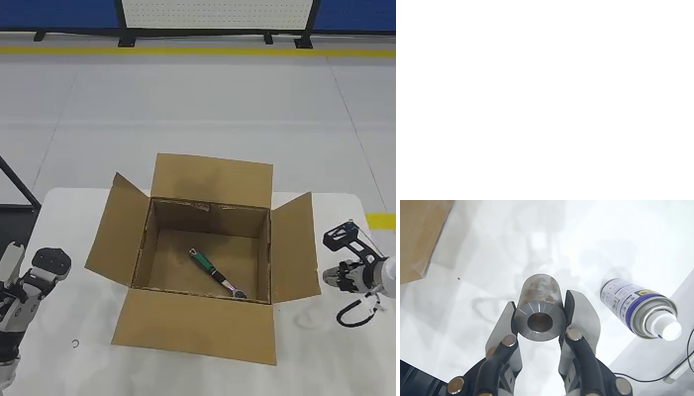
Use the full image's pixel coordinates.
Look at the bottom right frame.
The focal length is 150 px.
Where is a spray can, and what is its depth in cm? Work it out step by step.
Pixel: (637, 311)
Edges: (632, 332), (648, 289)
Size in the image = √((648 - 632)² + (332 - 289)²) = 46 px
Physical size ≈ 4.7 cm
Depth = focal length × physical size / size in the image = 150 × 4.7 / 46 = 15.3 cm
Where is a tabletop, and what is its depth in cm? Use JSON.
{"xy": [569, 210], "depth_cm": 19.1}
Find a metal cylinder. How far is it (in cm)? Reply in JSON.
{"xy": [540, 306], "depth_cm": 10.0}
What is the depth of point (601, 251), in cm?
20.5
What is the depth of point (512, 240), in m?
0.209
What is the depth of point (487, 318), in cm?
25.1
